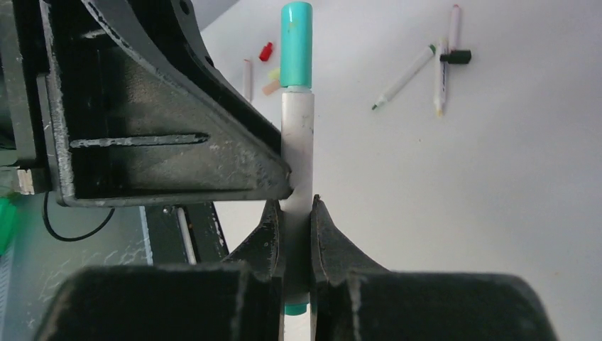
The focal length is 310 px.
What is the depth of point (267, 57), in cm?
52.4
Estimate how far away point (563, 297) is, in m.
0.249
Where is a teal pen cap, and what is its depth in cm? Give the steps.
Position in the image: (302, 35)
Endpoints: (281, 44), (312, 45)
Span in the image = sqrt((312 - 281)^2 + (45 - 44)^2) = 31 px
Actual span: about 1.1 cm
Depth = focal length * actual span / span in the image = 310 * 1.1 / 31 = 11.0 cm
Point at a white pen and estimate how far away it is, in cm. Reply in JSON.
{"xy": [441, 47], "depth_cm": 38.1}
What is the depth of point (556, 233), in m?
0.267
